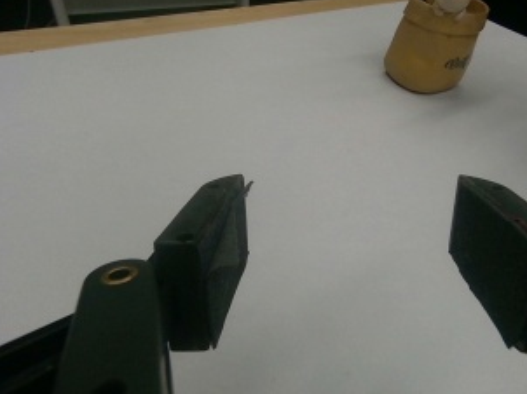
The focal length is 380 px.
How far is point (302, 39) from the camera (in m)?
0.43
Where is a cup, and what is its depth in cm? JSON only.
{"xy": [433, 42], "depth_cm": 34.1}
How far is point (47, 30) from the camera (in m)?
0.40
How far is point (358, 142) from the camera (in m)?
0.30
